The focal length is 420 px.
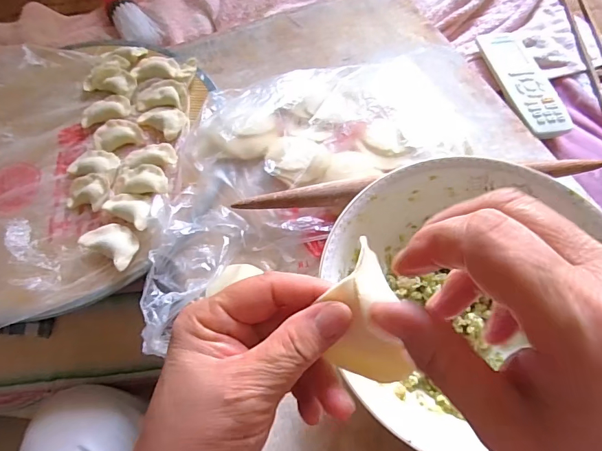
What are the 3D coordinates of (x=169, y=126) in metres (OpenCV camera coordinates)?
(-0.141, -0.106, 0.450)

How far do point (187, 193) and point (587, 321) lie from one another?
34.3 centimetres

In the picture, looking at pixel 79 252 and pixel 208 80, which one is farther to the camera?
pixel 208 80

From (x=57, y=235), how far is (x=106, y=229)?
0.182ft

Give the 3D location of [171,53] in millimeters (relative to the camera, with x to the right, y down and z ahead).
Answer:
(-164, -218, 532)

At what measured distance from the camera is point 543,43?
52.5 cm

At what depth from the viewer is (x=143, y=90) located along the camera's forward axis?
485mm

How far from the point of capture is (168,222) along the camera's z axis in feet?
1.213

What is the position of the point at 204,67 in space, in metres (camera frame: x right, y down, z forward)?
(-0.119, -0.195, 0.518)

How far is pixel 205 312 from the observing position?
193mm

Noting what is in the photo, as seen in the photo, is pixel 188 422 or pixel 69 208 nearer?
pixel 188 422

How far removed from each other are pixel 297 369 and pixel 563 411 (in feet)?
0.313

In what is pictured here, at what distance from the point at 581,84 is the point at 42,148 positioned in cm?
63.2

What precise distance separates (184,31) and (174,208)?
1.086 feet

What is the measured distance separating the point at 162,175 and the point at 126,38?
0.254 meters

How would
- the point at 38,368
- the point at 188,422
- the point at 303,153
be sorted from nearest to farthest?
the point at 188,422 < the point at 303,153 < the point at 38,368

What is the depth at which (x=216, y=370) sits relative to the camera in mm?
176

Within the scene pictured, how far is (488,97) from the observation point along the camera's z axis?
469 mm

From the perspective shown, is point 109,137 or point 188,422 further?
point 109,137

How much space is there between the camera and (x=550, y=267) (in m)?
0.121

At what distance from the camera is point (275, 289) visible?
0.192 meters

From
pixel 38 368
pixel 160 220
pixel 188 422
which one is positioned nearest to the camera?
pixel 188 422

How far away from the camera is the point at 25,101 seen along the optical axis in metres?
0.491
